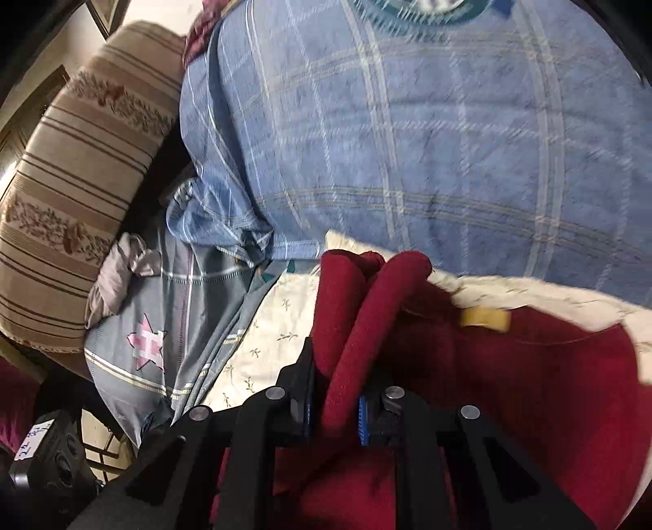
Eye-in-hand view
Q1. Which is farther from the spot the photo was taken from, the spot at x=258, y=117 or the spot at x=434, y=201?
(A) the spot at x=258, y=117
(B) the spot at x=434, y=201
A1. A

Q2. How far is the spot at x=467, y=281 from where the picture was taken?
(A) 18.3 inches
(B) 73.2 inches
(C) 9.1 inches
(D) 36.6 inches
A2. C

Q3. What distance separates the spot at x=209, y=388 from the camera?
(A) 6.1 inches
(B) 11.8 inches
(C) 3.2 inches
A3. B

Q4. From where this photo was taken, how far away is the spot at x=149, y=279?
(A) 3.1 inches
(B) 1.4 inches
(C) 14.4 inches
(D) 6.7 inches
A4. C

Q5. Please verify whether the lens is less than 6.6 inches from the spot at x=174, y=371.
(A) Yes
(B) No
A5. B

Q6. distance camera the spot at x=125, y=318
(A) 55.3 inches
(B) 27.0 inches
(C) 113.3 inches
(D) 13.2 inches
A6. D

